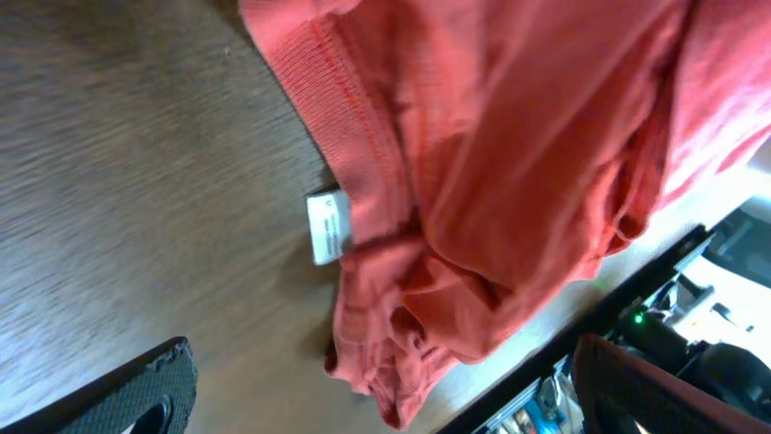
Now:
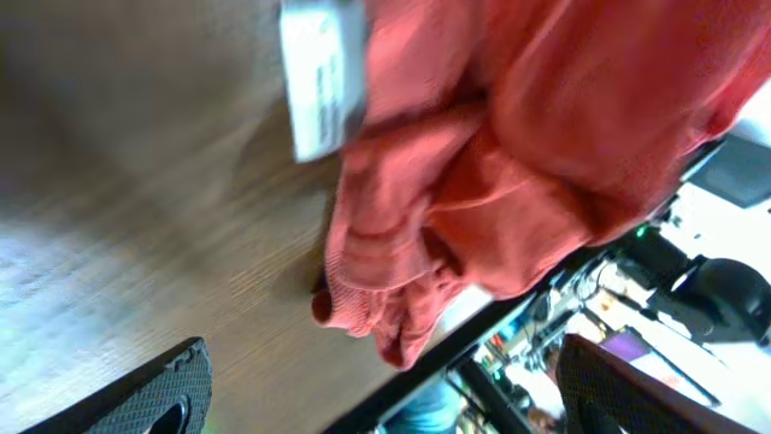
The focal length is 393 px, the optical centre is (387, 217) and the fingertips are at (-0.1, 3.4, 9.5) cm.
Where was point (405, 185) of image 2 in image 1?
[379, 278]
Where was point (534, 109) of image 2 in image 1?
[451, 234]
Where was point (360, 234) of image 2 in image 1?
[350, 308]
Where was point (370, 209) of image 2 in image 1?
[355, 292]
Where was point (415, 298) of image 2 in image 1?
[400, 361]
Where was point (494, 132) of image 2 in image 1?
[431, 248]
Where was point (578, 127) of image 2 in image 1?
[478, 244]
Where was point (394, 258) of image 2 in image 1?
[370, 323]
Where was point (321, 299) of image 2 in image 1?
[330, 358]
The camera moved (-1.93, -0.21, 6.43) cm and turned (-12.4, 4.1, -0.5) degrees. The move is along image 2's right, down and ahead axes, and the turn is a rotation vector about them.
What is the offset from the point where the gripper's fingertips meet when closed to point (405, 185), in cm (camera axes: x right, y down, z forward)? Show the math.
In image 1: (379, 278)
Lens distortion: small
Without the rotation = (379, 278) rotated by (12.4, -4.1, 0.5) degrees = (351, 192)
Parallax in x = 351 − 405 = -54 px
Pixels from centre = 351 − 387 = -36 px
Depth = (focal length × move right − pixels from centre × move ahead) / parallax = (393 × (-1.93) − (-36) × 6.43) / (-54) = (-758.49 − (-231.48)) / (-54) = -527.01 / (-54) = 9.8 cm
Right of the camera = (x − centre x) × depth / focal length = (405 − 387) × 9.8 / 393 = 0.4 cm
Down from the camera = (y − centre y) × depth / focal length = (185 − 217) × 9.8 / 393 = -0.8 cm
From the fingertips = (right, down, depth) − fingertips = (0.4, -0.8, 9.8) − (-0.1, 3.4, 9.5) = (0.5, -4.2, 0.3) cm
Would closing now pinch that exact spot? no
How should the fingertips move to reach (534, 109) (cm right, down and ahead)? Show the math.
In image 1: (451, 234)
Lens distortion: small
Without the rotation = (451, 234) rotated by (12.4, -4.1, 0.5) degrees = (423, 149)
Parallax in x = 423 − 534 = -111 px
Pixels from centre = 423 − 387 = 36 px
Depth = (focal length × move right − pixels from centre × move ahead) / parallax = (393 × (-1.93) − 36 × 6.43) / (-111) = (-758.49 − 231.48) / (-111) = -989.97 / (-111) = 8.9 cm
Right of the camera = (x − centre x) × depth / focal length = (534 − 387) × 8.9 / 393 = 3.3 cm
Down from the camera = (y − centre y) × depth / focal length = (109 − 217) × 8.9 / 393 = -2.4 cm
From the fingertips = (right, down, depth) − fingertips = (3.3, -2.4, 8.9) − (-0.1, 3.4, 9.5) = (3.4, -5.8, -0.6) cm
Would closing now pinch that exact spot? no
